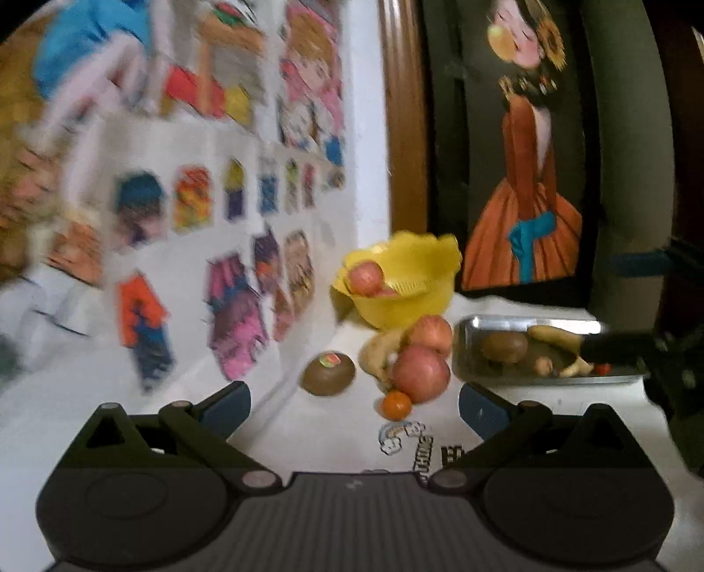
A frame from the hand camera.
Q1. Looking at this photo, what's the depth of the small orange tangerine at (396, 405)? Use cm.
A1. 33.2 centimetres from the camera.

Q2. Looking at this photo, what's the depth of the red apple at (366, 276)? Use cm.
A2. 52.0 centimetres from the camera.

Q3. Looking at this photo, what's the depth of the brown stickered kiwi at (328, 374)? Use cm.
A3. 36.2 centimetres from the camera.

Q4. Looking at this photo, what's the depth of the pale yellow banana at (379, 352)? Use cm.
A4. 43.2 centimetres from the camera.

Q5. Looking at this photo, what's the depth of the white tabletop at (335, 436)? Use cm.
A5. 31.6 centimetres from the camera.

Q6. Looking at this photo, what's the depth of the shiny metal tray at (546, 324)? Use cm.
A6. 49.9 centimetres from the camera.

